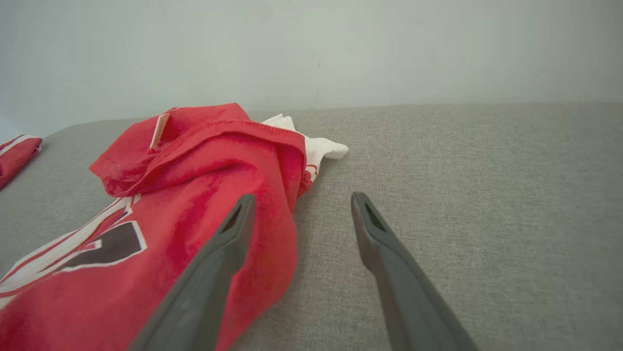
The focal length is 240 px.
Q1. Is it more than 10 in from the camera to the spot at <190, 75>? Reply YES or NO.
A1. YES

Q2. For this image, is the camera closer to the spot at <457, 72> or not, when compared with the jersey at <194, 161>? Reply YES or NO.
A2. NO

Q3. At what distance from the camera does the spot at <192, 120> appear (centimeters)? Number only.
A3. 19.0

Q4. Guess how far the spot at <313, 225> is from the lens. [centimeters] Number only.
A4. 17.1

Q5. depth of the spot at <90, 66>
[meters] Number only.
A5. 0.519

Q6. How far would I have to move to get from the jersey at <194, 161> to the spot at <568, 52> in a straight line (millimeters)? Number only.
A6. 518

